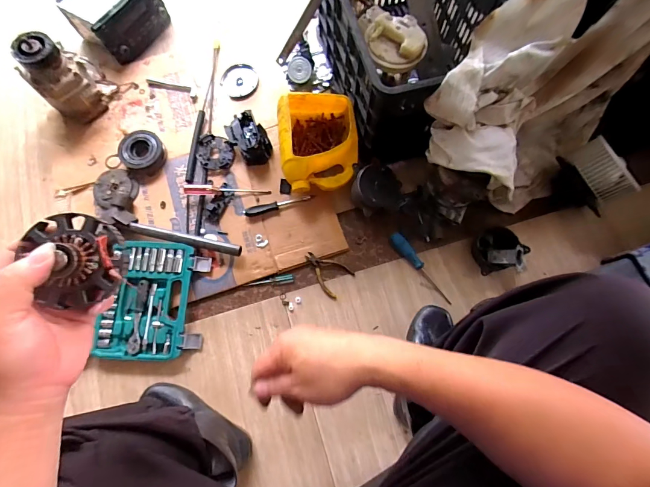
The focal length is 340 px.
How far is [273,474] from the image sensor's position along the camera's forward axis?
0.69 metres

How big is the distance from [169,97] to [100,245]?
2.582 ft

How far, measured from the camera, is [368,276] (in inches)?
31.04

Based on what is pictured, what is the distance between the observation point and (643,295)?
0.32m

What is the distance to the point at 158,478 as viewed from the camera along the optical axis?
376mm

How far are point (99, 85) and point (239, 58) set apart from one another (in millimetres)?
381

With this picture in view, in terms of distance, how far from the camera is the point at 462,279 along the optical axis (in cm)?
78.7

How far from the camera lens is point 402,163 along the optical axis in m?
0.86

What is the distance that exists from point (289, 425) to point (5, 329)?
1.947 ft

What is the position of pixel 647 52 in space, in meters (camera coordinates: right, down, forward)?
(0.590, -0.350, 0.629)

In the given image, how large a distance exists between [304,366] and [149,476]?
0.24m

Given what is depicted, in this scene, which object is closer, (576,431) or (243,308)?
(576,431)

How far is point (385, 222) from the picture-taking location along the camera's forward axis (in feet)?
2.67

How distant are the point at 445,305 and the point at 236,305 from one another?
0.47 metres

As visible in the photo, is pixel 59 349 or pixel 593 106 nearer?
pixel 59 349

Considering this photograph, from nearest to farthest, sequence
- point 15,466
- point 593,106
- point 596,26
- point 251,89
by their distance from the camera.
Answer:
1. point 15,466
2. point 596,26
3. point 593,106
4. point 251,89

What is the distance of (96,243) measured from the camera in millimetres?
284

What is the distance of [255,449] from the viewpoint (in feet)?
2.30

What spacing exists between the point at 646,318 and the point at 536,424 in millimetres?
166

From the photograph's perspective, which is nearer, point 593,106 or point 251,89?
point 593,106

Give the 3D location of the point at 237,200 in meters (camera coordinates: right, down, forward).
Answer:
(-0.210, -0.103, 0.826)

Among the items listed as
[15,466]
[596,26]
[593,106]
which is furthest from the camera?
[593,106]

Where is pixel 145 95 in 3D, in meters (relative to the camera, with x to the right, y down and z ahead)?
(-0.487, -0.400, 0.932)
